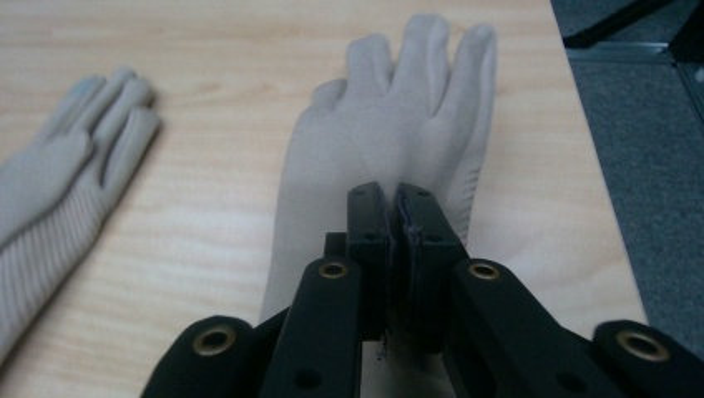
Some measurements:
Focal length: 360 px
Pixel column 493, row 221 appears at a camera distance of 0.171 m.
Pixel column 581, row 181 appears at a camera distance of 0.179 m.
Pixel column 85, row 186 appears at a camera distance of 0.185 m.
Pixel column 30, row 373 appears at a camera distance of 0.152 m.
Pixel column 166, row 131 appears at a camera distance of 0.221 m.
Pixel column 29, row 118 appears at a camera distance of 0.238 m.
